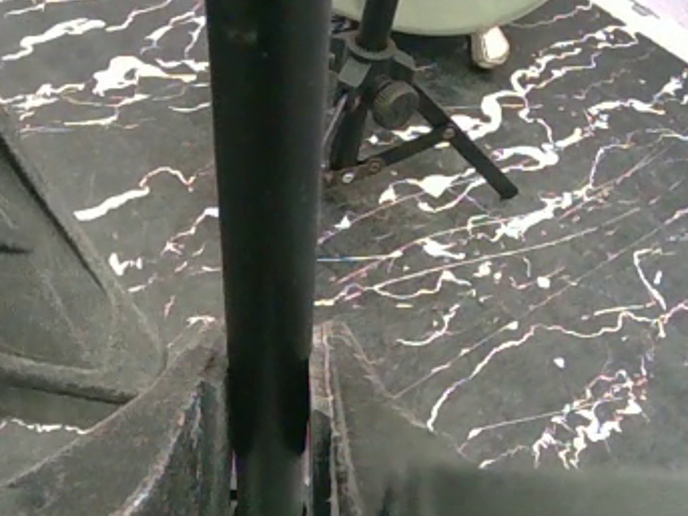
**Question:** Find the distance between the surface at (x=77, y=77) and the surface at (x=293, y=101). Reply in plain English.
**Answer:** That's roughly 43.1 centimetres.

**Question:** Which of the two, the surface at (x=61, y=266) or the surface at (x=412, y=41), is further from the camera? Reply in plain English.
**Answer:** the surface at (x=412, y=41)

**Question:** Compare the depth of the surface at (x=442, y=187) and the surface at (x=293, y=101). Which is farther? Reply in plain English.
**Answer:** Looks like the surface at (x=442, y=187).

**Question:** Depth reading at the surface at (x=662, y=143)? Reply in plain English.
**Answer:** Estimated at 53.4 centimetres.

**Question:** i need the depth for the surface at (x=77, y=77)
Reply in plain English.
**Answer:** It's roughly 48.2 centimetres from the lens.

